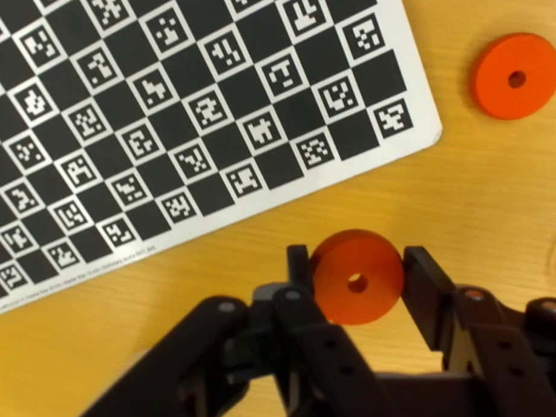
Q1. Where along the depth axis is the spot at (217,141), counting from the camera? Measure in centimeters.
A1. About 22 cm

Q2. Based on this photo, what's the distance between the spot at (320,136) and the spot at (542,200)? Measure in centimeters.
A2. About 12 cm

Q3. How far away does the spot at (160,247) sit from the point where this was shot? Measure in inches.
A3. About 10 in

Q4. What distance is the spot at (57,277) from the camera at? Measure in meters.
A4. About 0.27 m

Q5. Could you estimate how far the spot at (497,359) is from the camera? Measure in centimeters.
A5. About 9 cm

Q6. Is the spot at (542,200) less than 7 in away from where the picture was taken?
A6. No

